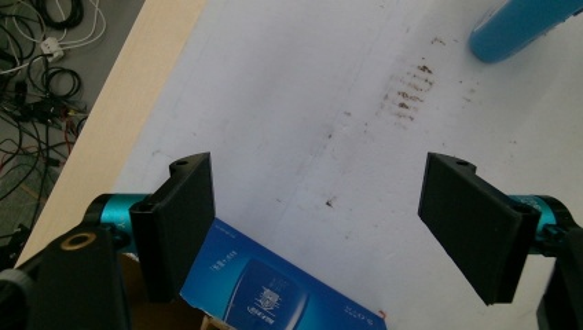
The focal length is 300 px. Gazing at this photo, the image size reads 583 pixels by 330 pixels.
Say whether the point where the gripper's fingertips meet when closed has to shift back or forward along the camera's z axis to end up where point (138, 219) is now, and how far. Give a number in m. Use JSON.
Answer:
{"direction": "back", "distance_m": 0.042}

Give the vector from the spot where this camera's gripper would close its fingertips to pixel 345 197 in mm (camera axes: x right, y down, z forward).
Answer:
(51, 29, 223)

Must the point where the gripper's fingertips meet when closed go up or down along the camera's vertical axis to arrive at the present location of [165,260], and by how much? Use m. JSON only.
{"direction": "down", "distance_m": 0.017}

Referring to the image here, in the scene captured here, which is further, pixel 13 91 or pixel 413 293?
pixel 13 91

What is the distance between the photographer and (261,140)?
0.351 m

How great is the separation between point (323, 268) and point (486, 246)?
0.931 ft

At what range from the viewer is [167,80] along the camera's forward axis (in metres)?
0.370

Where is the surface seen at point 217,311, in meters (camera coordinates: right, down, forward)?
(-0.054, 0.106, 0.216)

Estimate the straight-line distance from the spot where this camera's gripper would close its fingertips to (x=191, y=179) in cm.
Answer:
4.6

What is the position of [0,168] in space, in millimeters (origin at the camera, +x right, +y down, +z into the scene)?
(-1198, 14, 1222)

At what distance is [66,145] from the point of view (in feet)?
3.868

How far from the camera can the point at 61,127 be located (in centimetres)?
118.2

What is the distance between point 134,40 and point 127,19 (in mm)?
963

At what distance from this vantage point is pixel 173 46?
389mm

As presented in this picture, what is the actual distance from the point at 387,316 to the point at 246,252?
17.3 centimetres

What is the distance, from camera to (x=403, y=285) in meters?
0.328

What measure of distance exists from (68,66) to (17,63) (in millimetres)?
215

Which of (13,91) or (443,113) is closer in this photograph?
(443,113)

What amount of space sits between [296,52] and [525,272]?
344 millimetres

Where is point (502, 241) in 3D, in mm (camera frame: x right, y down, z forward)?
(49, 18, 69)

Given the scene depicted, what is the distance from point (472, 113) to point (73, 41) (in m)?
1.444

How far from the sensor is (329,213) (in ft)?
1.115

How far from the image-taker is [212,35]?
0.360 meters

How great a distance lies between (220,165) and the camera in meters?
0.359
